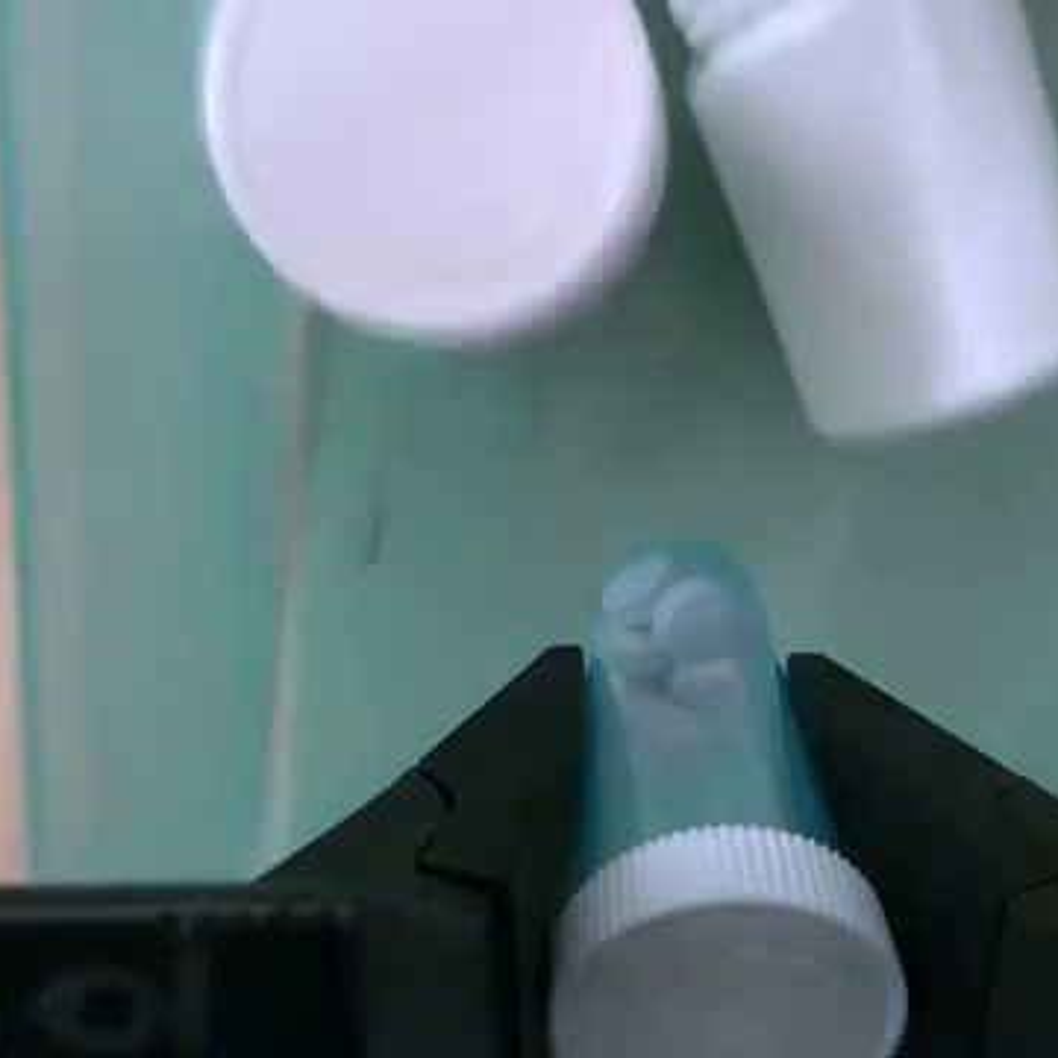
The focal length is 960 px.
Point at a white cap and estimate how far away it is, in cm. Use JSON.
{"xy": [724, 936], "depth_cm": 6.5}
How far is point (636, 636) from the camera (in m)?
0.107
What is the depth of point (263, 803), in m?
0.174
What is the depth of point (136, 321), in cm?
14.7
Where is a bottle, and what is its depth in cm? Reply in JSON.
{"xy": [868, 101], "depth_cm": 10.2}
